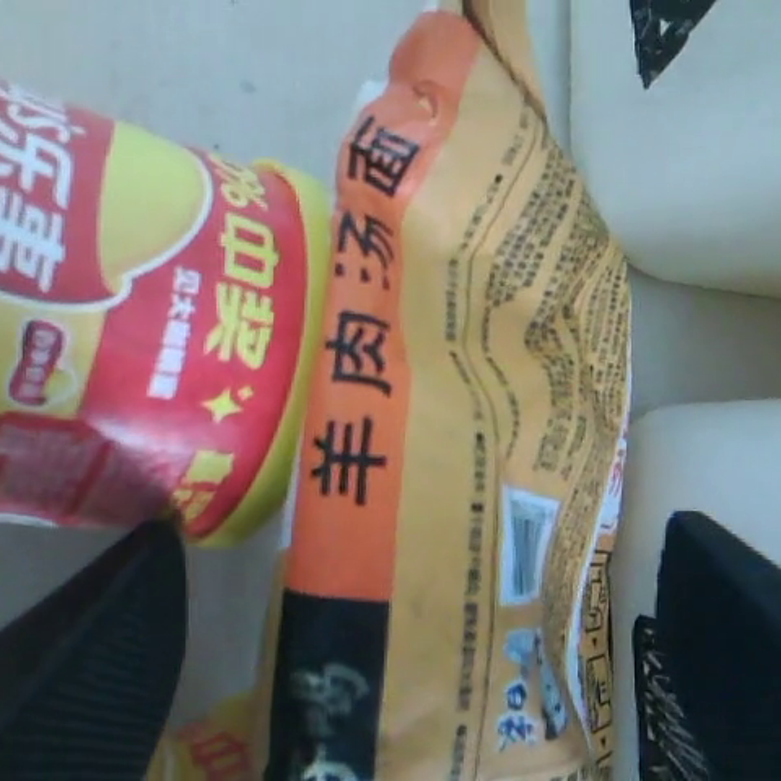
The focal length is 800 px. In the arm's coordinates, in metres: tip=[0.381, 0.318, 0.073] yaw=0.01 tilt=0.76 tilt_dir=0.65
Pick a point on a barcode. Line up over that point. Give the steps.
Barcode: at (518, 578)
Spot straight below the gripper: (428, 569)
Gap right in the picture ≈ 0.012 m
Gap up in the picture ≈ -0.002 m
Picture right, in the arm's axes = (cos(yaw), sin(yaw)) = (cos(0.01), sin(0.01)) = (1.000, 0.010)
Picture up, in the arm's axes = (-sin(yaw), cos(yaw)) = (-0.010, 1.000)
Move = gap right * picture right + gap up * picture up = 0.012 * (1.000, 0.010) + (-0.002) * (-0.010, 1.000) = (0.012, -0.002) m
Goal = tip + move = (0.381, 0.318) + (0.012, -0.002) = (0.393, 0.316) m
Distance to move = sqrt(0.012^2 + (-0.002)^2) = 0.012 m
Already lined up (within 0.02 m)? 0.012 < 0.02, so yes
